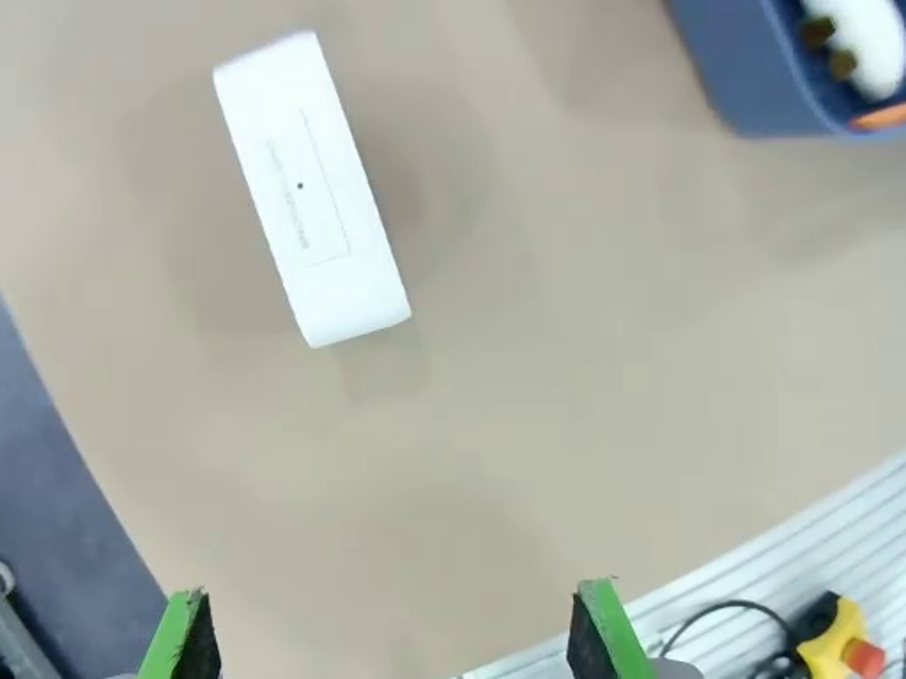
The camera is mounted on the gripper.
the grey-screen clock grip opening: 47mm
